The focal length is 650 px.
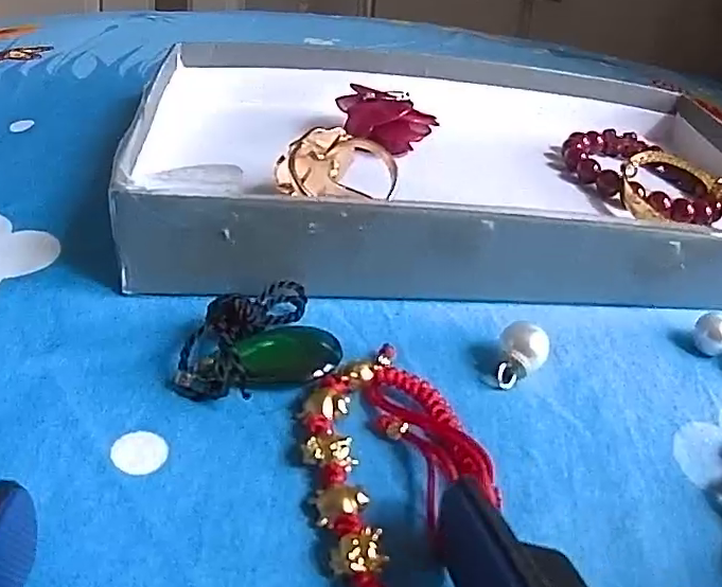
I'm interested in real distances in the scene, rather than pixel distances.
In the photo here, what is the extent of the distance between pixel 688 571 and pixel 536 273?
3.80 inches

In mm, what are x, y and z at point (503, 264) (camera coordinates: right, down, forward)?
(41, -9, 187)

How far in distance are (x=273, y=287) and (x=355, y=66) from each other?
0.179 metres

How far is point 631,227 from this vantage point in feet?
0.605

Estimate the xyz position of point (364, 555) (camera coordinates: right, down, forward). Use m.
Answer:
(0.002, 0.048, 0.114)

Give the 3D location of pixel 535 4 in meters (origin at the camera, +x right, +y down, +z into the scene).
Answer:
(0.255, -0.395, 0.824)

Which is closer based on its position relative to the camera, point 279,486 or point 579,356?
point 279,486

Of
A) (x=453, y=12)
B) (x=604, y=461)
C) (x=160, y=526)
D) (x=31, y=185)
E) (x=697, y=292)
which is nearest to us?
(x=160, y=526)

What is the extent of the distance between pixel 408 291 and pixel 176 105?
14.6 cm

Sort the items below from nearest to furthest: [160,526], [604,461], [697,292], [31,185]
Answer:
[160,526] < [604,461] < [697,292] < [31,185]

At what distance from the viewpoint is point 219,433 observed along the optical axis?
0.141 meters

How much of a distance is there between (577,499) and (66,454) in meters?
0.114

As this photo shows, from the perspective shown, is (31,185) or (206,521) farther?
(31,185)

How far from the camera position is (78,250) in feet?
0.633

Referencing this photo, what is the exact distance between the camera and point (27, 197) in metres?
0.219

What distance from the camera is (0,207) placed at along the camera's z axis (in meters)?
0.212

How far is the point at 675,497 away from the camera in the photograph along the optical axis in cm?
14.2

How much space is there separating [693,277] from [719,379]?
0.037 meters

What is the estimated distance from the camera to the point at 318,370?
0.156 meters

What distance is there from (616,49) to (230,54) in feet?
2.416

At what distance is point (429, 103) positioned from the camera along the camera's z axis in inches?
12.54

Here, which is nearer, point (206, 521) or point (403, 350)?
point (206, 521)

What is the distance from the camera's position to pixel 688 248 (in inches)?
7.61
